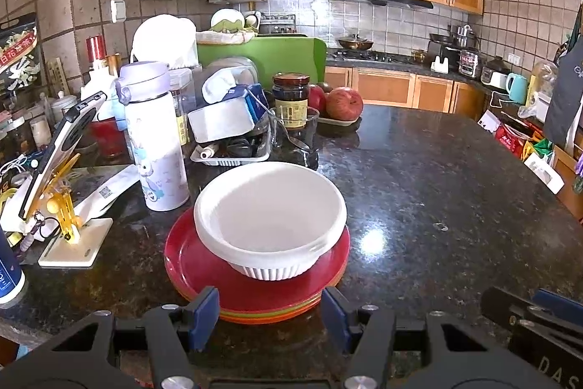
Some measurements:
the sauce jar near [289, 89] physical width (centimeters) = 5.6
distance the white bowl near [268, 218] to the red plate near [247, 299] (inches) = 3.1
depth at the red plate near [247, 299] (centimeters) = 27.9
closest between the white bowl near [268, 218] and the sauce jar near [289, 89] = white bowl
